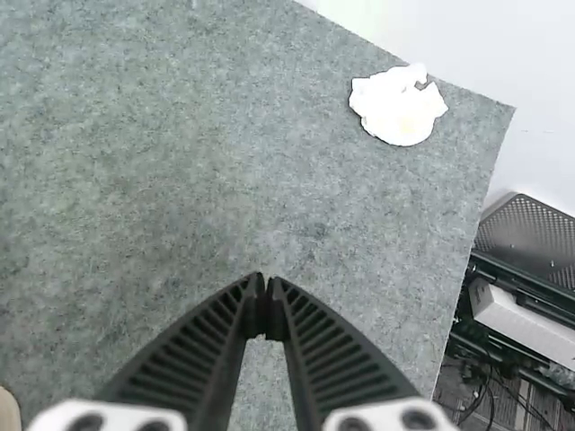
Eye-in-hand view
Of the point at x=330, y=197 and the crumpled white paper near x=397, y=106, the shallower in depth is the point at x=330, y=197.
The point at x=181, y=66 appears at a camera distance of 29.0 centimeters.
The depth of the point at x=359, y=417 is 7.5 centimeters.
